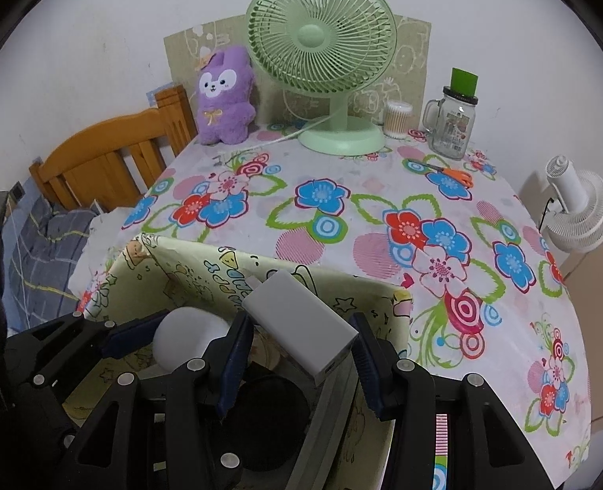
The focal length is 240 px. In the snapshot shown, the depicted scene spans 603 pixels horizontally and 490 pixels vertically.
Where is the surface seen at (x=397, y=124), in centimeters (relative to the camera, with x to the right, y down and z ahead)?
(19.8, -25.2, 43.2)

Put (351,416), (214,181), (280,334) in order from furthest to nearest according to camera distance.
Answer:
(214,181)
(351,416)
(280,334)

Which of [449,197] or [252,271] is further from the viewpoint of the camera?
[449,197]

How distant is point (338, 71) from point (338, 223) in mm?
215

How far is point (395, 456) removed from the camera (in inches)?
1.50

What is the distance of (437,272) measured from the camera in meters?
0.235

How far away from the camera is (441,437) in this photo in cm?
12.5

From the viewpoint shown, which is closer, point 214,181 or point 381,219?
point 381,219

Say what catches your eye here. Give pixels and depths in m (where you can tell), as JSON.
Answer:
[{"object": "white fan", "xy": [580, 211]}, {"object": "cotton-swab tub", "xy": [397, 117], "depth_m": 0.421}, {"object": "case", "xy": [183, 334], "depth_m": 0.125}, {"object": "glass mug jar", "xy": [453, 119]}, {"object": "purple plush", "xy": [223, 96], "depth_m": 0.398}, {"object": "floral cloth", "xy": [342, 222], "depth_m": 0.291}]

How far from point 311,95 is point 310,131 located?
10.5cm

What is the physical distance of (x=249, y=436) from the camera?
121 millimetres

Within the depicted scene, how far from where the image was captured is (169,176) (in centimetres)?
40.5

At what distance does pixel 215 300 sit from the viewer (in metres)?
0.180

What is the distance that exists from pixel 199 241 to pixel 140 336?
18.2 cm

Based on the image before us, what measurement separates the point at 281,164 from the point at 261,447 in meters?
0.383

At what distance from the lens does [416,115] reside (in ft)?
1.555

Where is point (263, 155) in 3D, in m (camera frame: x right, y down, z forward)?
(-0.068, -0.163, 0.419)

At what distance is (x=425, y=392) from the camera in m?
0.057
